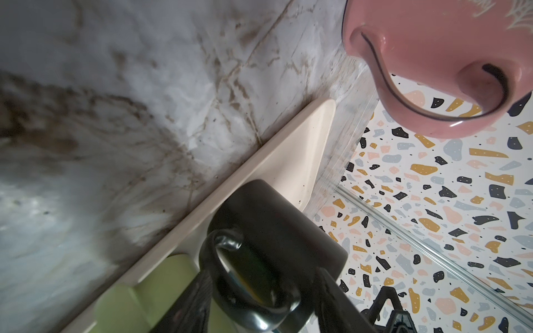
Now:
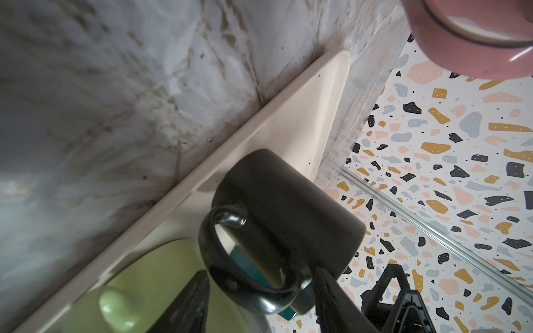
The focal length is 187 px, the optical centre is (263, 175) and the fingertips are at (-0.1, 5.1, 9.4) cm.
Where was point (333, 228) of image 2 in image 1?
[320, 252]
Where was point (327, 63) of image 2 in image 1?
[314, 110]
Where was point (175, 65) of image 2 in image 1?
[194, 129]
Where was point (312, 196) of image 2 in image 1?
[298, 223]
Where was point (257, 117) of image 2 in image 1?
[256, 156]
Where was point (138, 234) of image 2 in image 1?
[156, 257]
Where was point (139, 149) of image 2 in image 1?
[162, 190]
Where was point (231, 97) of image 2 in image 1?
[234, 143]
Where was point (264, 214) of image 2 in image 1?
[257, 239]
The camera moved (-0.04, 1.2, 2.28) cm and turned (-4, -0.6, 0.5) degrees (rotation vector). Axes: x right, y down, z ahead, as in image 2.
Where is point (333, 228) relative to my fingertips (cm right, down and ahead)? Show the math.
In image 1: (320, 252)
Lens distortion: small
With the camera's turn undone = (320, 252) rotated by (4, 0.6, -0.5) degrees = (321, 237)
Shift in x = 321 - 333 = -12 px
Pixels from centre = 321 - 263 = 58 px
Depth = (focal length · move right - pixels from centre · move ahead) / shift = (187 · (-0.04) - 58 · 2.28) / (-12) = (-7.48 - 132.24) / (-12) = -139.72 / (-12) = 11.6 cm
Right of the camera ≈ 4.4 cm
Down from the camera ≈ 3.1 cm
From the fingertips = (right, down, depth) - fingertips = (4.4, 3.1, 11.6) - (-0.1, 5.1, 9.4) = (4.5, -2.0, 2.2) cm
Between the fingers? no
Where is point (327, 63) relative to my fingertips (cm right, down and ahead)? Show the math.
In image 1: (314, 110)
Lens distortion: small
With the camera's turn undone = (314, 110) rotated by (4, 0.6, -0.5) degrees = (317, 94)
Shift in y = 94 - 63 = 31 px
Pixels from centre = 94 - 175 = -81 px
Depth = (focal length · move down - pixels from centre · move ahead) / shift = (187 · 1.2 - (-81) · 2.28) / 31 = (224.4 - (-184.68)) / 31 = 409.08 / 31 = 13.2 cm
Right of the camera ≈ 4.5 cm
Down from the camera ≈ -7.4 cm
From the fingertips = (right, down, depth) - fingertips = (4.5, -7.4, 13.2) - (-0.1, 5.1, 9.4) = (4.6, -12.5, 3.8) cm
Between the fingers? no
